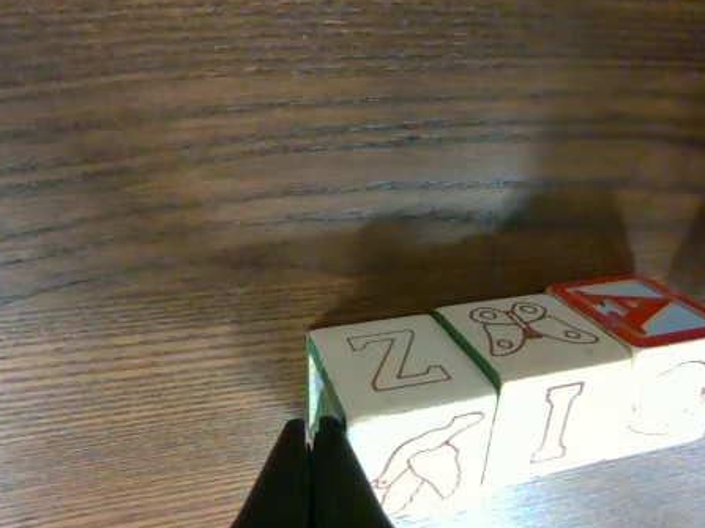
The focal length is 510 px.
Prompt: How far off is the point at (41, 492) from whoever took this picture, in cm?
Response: ~11.2cm.

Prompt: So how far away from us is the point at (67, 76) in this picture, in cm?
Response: ~8.2cm.

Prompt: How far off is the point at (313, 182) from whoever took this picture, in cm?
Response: ~10.3cm.

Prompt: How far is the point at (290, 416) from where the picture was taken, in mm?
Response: ~125mm.

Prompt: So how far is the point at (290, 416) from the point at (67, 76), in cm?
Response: ~8.7cm.

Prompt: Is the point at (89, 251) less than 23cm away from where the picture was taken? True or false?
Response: True.

